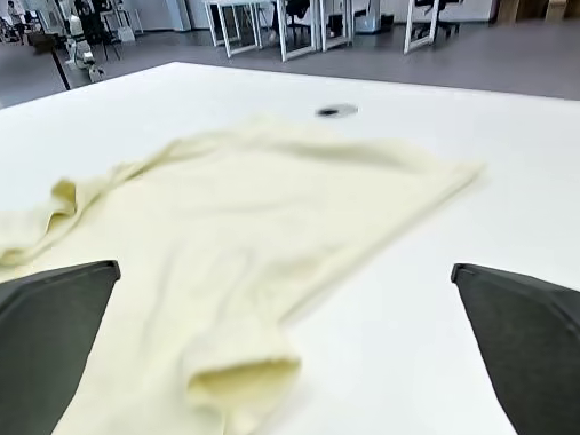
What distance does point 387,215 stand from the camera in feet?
0.899

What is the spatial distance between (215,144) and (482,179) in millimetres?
302

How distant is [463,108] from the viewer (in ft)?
1.445

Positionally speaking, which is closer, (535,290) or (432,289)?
(535,290)

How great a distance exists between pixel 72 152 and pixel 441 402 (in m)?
0.550

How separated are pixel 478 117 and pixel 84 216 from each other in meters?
0.436

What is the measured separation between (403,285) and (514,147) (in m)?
0.221

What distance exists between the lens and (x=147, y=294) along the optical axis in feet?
0.756

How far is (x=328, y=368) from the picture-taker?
0.174 metres

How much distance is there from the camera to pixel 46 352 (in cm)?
6.5

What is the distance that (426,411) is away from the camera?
5.97 inches

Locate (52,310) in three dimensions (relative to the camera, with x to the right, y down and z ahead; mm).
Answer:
(-48, 19, 69)

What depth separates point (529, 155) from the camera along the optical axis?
0.327m

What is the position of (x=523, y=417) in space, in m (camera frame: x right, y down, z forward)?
(0.050, 0.043, 0.071)

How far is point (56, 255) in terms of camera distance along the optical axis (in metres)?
0.287

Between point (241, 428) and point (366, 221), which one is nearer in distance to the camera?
point (241, 428)

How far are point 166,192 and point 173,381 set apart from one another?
0.231m

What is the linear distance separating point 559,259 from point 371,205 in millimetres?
131

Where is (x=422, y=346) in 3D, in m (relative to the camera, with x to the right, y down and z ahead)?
(0.071, 0.068, 0.180)

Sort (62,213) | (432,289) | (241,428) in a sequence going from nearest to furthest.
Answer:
(241,428) < (432,289) < (62,213)

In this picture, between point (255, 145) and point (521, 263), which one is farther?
point (255, 145)

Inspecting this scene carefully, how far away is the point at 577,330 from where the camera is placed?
6.2cm

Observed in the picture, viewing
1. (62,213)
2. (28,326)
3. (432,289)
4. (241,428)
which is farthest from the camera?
(62,213)
